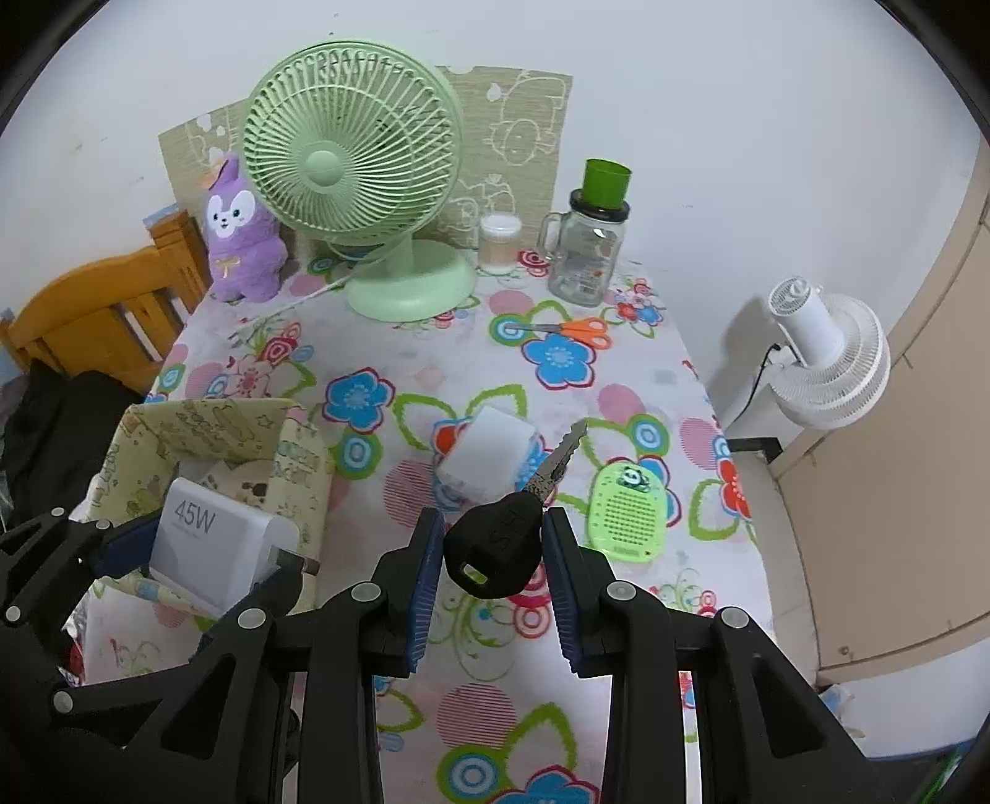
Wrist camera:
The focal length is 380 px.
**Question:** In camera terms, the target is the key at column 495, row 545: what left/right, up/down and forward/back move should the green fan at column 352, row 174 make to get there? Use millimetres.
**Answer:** 113 mm right, 239 mm down and 127 mm back

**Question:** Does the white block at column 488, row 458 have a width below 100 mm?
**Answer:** yes

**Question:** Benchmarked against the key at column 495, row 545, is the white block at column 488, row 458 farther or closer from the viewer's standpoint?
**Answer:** farther

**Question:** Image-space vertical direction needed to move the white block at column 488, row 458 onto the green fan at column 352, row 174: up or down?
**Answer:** up

